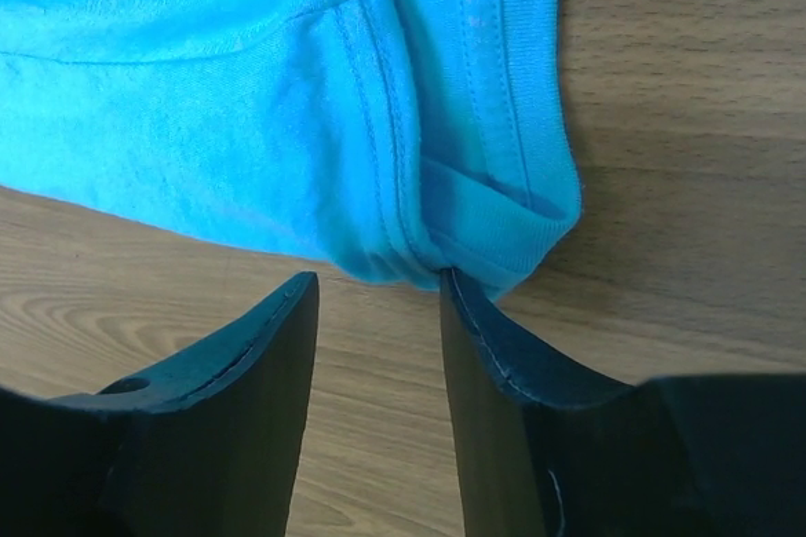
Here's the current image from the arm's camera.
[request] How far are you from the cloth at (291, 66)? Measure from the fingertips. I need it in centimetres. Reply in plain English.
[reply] The gap between the jaw tips and the cloth is about 6.2 centimeters.
